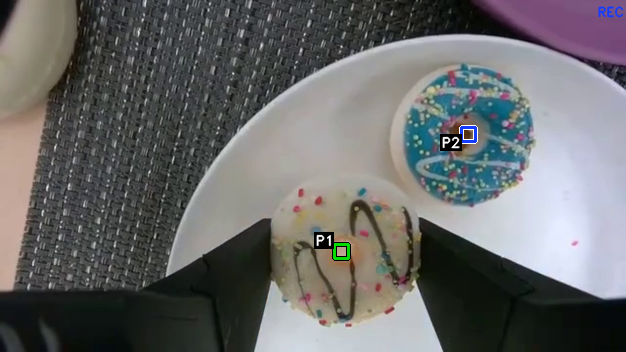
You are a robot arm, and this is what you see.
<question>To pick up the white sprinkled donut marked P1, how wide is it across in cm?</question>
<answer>approximately 4.3 centimeters</answer>
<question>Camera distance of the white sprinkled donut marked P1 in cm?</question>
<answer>approximately 8.9 centimeters</answer>
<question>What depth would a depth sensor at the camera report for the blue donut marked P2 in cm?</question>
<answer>approximately 10.5 centimeters</answer>
